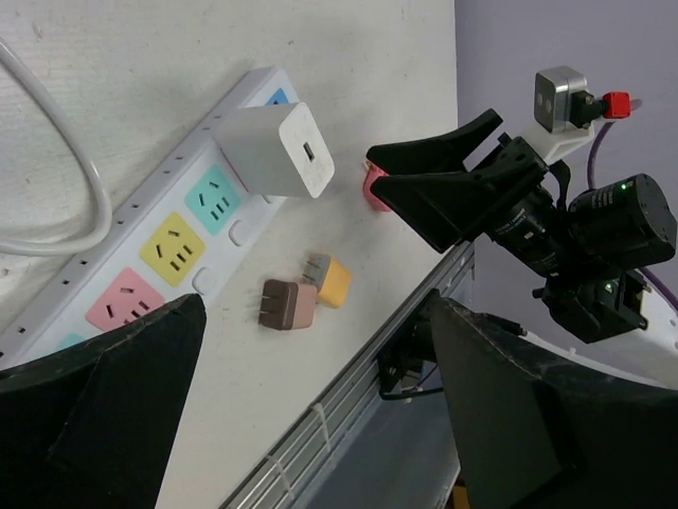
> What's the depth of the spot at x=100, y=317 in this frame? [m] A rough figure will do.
0.21 m.
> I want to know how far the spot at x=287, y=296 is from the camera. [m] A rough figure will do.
0.35 m.
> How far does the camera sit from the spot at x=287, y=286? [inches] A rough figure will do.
14 in.
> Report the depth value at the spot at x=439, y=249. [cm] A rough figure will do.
35 cm.
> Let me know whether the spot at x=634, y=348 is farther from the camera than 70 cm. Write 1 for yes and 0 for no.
0
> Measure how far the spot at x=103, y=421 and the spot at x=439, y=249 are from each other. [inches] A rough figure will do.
12 in.
